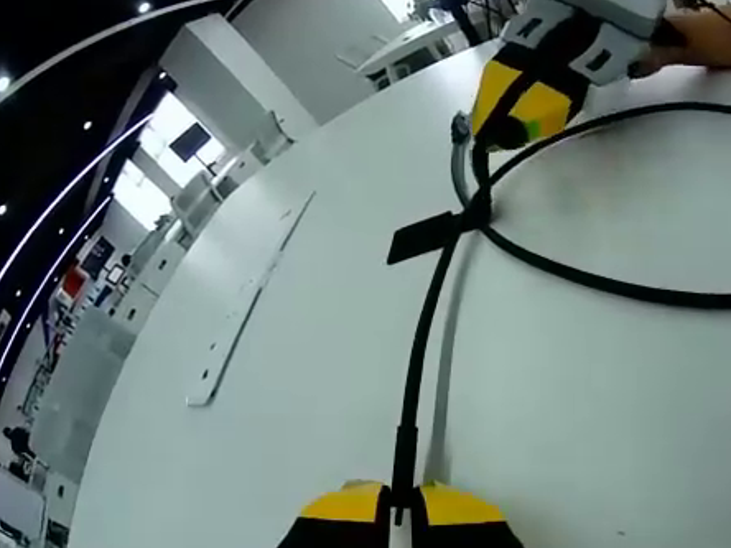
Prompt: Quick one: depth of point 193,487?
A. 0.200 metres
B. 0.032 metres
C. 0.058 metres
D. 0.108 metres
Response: A.

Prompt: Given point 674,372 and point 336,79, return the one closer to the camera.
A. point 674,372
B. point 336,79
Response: A.

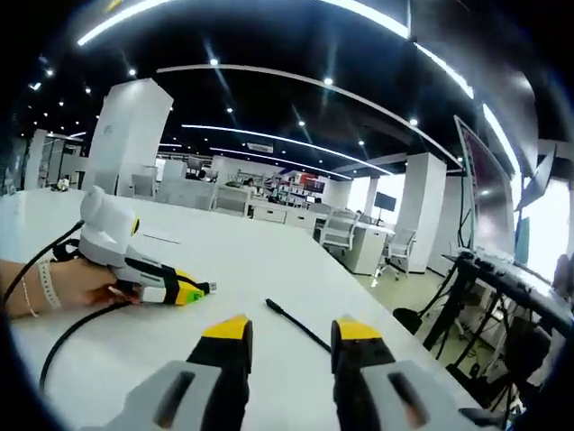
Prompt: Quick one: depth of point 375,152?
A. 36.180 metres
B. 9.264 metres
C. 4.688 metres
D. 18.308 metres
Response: C.

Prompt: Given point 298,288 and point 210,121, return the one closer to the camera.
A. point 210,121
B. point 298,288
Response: B.

